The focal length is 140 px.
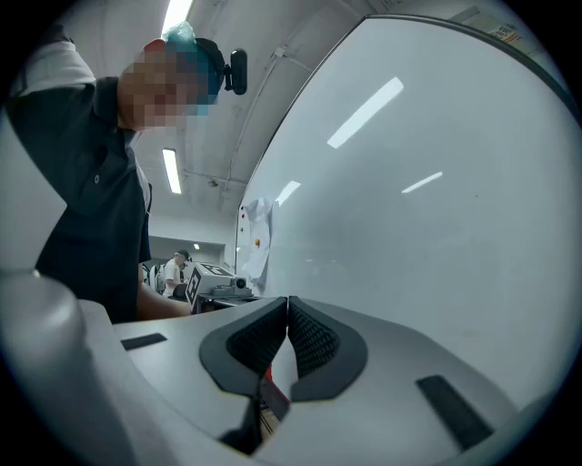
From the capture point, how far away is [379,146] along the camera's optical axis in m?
0.139

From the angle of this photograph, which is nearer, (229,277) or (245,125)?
(229,277)

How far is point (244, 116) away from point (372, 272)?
2046 millimetres

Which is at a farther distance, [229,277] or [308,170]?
[308,170]

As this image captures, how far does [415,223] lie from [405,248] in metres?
0.027

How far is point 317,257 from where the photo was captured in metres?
0.222

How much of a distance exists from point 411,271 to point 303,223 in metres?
0.194

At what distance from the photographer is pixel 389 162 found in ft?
0.425

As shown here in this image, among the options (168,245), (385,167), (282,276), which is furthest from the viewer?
(168,245)

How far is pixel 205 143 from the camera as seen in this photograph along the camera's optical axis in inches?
63.70

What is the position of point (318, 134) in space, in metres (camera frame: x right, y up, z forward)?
(0.055, 0.202, 0.247)

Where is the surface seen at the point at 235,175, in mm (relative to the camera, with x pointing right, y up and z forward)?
(-1077, 1081, 2388)

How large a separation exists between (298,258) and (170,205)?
13.501ft

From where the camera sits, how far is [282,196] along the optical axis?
35.7cm

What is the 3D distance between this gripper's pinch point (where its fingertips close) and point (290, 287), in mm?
184

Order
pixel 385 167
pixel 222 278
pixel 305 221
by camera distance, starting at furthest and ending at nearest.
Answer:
pixel 305 221
pixel 222 278
pixel 385 167

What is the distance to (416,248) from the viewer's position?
0.104 meters

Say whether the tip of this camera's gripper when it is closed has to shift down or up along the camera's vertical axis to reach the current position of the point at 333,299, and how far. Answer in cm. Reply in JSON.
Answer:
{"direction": "down", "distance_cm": 4.5}

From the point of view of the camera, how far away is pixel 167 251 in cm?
305.3

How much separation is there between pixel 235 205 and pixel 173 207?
5.420ft

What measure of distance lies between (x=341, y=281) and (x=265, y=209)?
12.14 inches

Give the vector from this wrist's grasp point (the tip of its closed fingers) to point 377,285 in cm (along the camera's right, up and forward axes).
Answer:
(10.2, -0.6, 2.7)

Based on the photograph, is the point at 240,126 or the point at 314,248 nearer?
the point at 314,248

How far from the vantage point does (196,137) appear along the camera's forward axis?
149.8 centimetres

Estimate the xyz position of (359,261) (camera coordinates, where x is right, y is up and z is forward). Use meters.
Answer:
(0.083, -0.036, 0.158)

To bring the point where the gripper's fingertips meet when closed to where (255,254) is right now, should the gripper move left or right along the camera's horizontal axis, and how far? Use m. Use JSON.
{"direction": "left", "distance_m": 0.129}

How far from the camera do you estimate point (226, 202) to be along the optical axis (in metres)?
3.287
